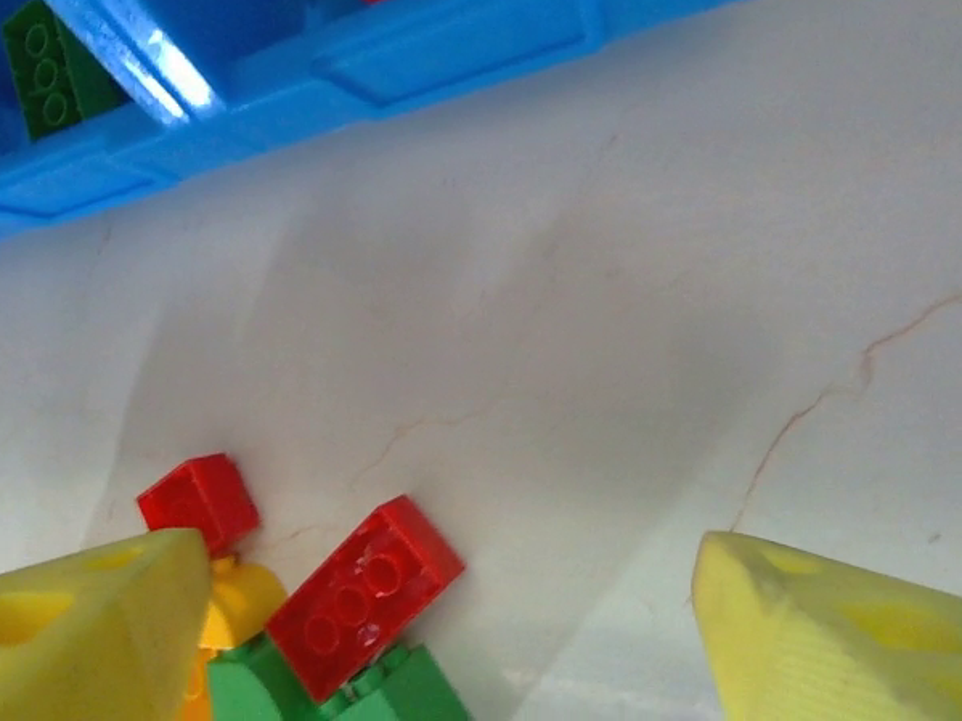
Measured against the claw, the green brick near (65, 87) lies left.
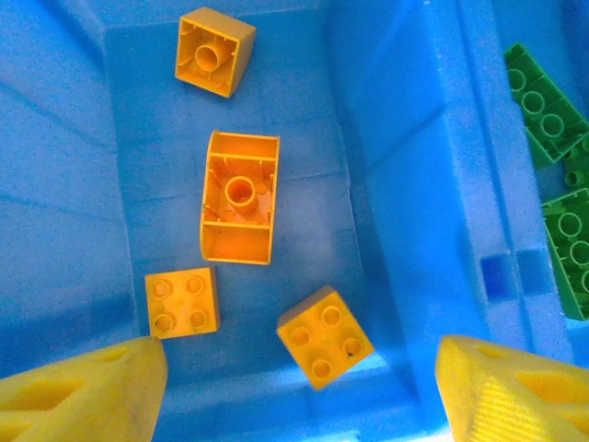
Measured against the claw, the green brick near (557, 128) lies right.
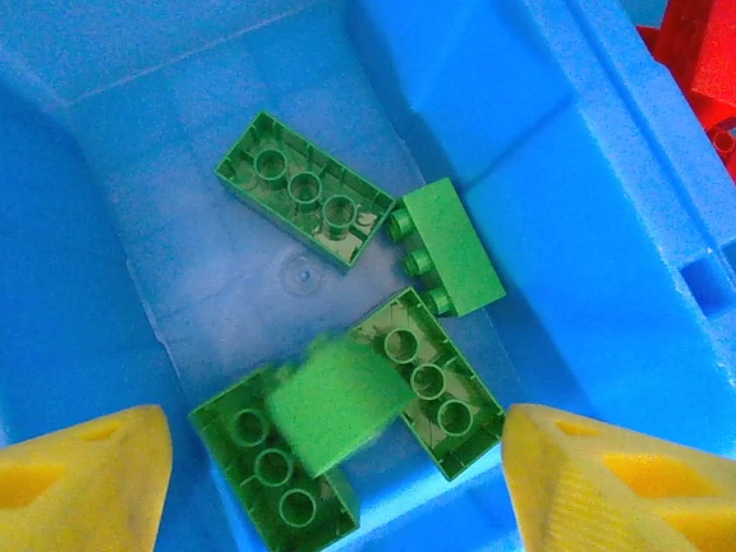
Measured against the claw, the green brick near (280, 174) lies left.
